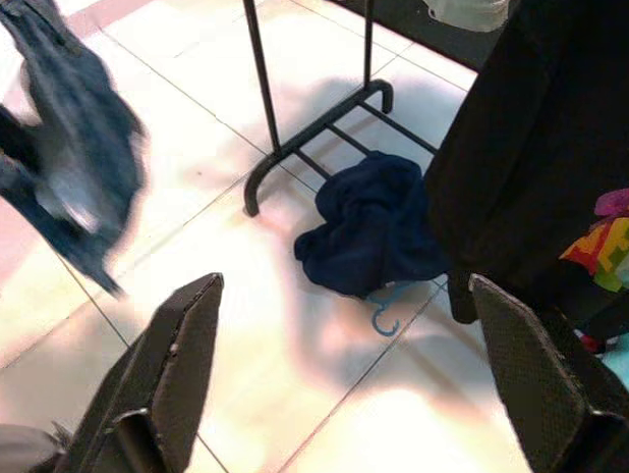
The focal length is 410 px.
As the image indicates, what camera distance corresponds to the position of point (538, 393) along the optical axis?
80 millimetres

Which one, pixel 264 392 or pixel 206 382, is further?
pixel 264 392

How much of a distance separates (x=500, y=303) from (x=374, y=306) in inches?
28.70

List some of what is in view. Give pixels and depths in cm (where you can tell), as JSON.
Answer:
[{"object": "crumpled dark-blue cloth", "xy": [368, 232]}, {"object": "small blue hook", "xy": [386, 331], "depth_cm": 78.6}, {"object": "tiled floor", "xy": [324, 390], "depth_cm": 74.5}]

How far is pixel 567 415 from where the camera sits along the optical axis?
72 mm

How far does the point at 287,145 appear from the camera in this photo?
948 millimetres

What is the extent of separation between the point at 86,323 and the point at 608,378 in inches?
36.58

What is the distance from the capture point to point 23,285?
2.884 feet

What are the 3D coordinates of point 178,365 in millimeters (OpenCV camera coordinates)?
(-26, 24, 77)

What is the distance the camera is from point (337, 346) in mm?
781

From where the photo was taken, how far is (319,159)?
3.340 ft

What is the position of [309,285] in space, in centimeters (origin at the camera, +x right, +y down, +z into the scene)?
(-1.0, 10.1, 84.2)

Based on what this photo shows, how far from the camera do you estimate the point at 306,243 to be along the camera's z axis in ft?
2.77

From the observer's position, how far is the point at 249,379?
29.95 inches

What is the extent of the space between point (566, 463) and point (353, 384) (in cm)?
70.8

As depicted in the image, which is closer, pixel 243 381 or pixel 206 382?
pixel 206 382

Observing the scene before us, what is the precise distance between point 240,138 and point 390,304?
589 millimetres

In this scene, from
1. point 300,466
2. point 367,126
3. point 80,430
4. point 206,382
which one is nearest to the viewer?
point 80,430
